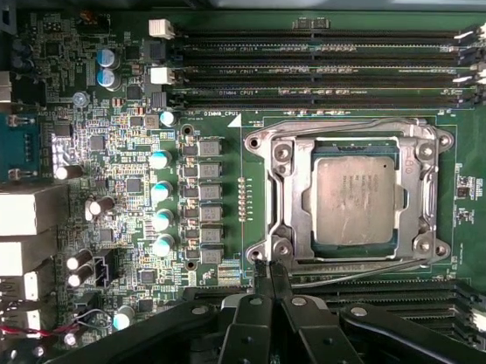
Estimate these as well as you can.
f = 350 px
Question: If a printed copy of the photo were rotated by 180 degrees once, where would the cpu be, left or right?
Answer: Left

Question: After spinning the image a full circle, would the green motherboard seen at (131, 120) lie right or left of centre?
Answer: Left

